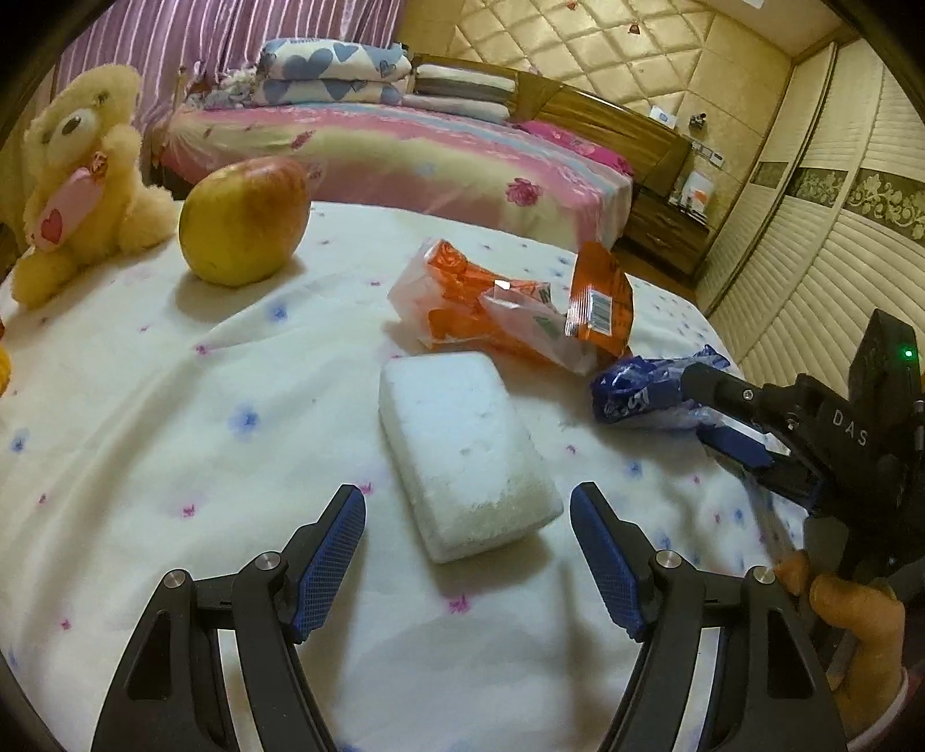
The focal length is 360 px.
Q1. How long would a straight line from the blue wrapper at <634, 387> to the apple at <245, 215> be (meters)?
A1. 0.230 meters

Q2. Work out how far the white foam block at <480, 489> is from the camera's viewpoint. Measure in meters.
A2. 0.116 meters from the camera.

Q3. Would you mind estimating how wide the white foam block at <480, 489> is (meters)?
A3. Probably around 0.049 meters.

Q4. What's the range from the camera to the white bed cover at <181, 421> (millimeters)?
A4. I'd estimate 120 millimeters.

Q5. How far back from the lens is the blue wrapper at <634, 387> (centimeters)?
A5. Estimated at 17.0 centimeters.

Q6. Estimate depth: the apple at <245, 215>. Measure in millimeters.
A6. Roughly 150 millimeters.

